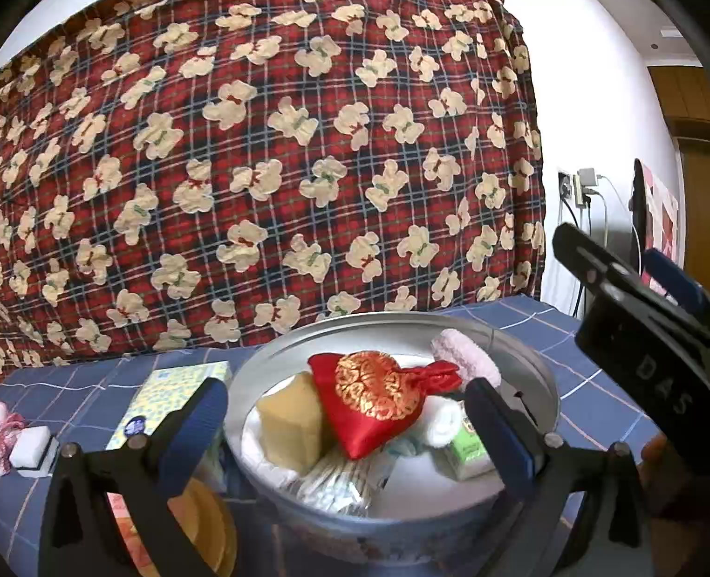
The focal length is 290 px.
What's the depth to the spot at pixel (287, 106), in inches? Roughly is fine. Around 13 inches.
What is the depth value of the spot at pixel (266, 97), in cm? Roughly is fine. Depth: 32 centimetres.
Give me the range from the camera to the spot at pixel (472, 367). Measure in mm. Around 217 millimetres.
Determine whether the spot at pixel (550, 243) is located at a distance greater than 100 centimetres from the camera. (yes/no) No
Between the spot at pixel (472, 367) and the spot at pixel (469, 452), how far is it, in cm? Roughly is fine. Just about 8 centimetres.
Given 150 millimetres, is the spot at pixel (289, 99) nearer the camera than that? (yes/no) No
